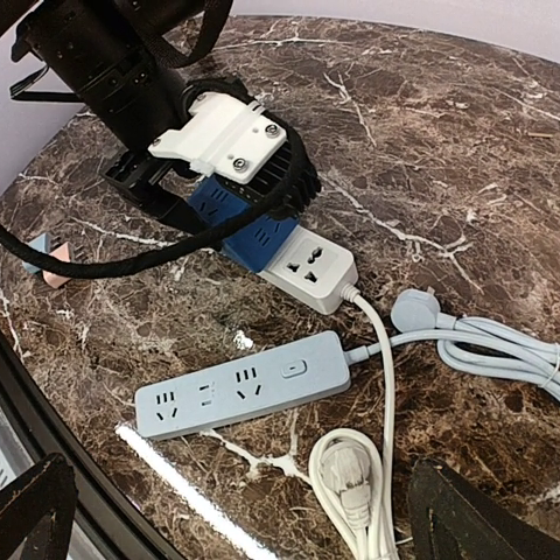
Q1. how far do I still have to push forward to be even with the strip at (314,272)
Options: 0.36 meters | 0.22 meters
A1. 0.22 meters

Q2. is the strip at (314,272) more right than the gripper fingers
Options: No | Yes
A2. Yes

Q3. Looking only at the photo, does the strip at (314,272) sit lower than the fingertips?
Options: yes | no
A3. no

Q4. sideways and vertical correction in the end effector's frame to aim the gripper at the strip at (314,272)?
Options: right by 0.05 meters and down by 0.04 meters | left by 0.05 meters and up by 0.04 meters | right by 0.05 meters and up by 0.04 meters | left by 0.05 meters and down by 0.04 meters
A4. right by 0.05 meters and down by 0.04 meters

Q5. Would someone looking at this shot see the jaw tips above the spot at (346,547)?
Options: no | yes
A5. yes

